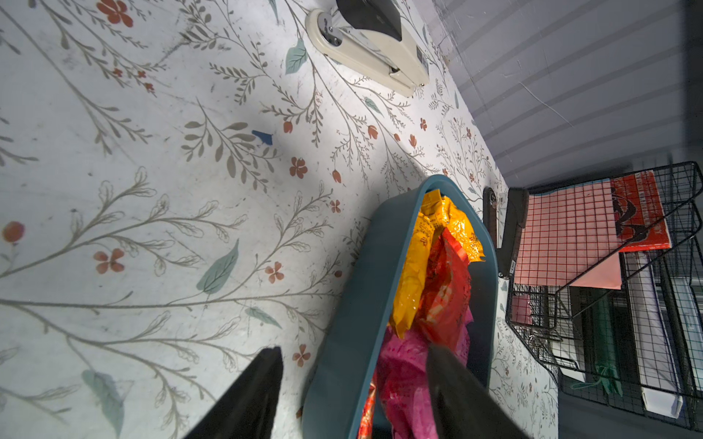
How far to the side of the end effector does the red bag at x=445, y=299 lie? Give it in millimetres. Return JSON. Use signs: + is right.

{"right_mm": 71}

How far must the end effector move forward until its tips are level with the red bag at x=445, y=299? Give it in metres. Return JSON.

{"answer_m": 0.078}

